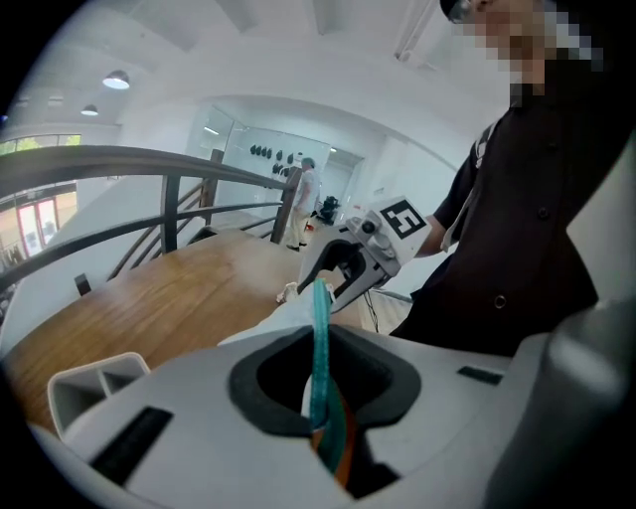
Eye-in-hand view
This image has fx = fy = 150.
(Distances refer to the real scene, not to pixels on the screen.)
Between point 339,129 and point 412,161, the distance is 2.26 meters.
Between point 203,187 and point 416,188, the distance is 3.06 meters.
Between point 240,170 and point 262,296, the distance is 0.75 meters.
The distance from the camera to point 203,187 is 1.90 meters.
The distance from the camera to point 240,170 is 0.74 meters.
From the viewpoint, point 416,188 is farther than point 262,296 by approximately 1.25 meters.
